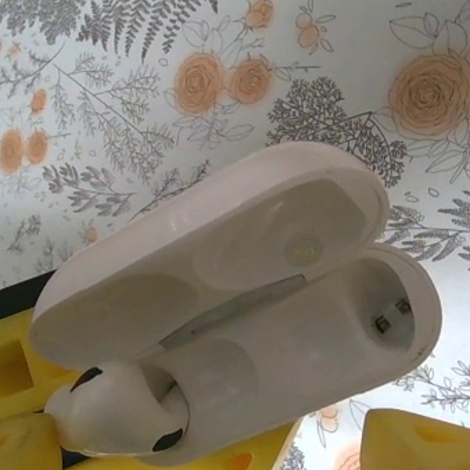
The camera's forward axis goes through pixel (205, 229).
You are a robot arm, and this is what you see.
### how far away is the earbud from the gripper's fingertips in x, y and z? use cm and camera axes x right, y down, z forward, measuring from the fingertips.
(-1.4, -0.7, -0.6)

